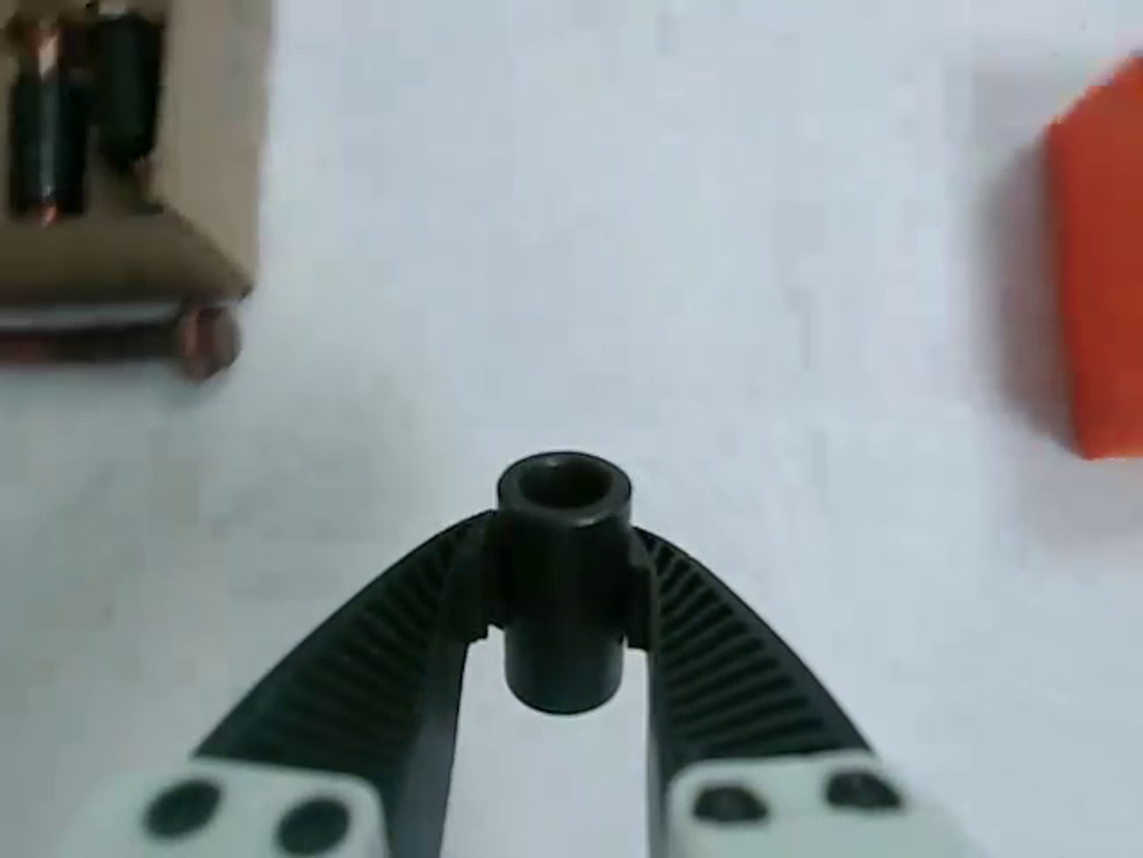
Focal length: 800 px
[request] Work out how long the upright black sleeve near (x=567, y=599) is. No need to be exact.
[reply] About 4 centimeters
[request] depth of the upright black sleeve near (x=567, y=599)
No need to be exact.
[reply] About 12 centimeters
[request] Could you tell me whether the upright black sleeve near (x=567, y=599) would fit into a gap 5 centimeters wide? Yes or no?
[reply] Yes
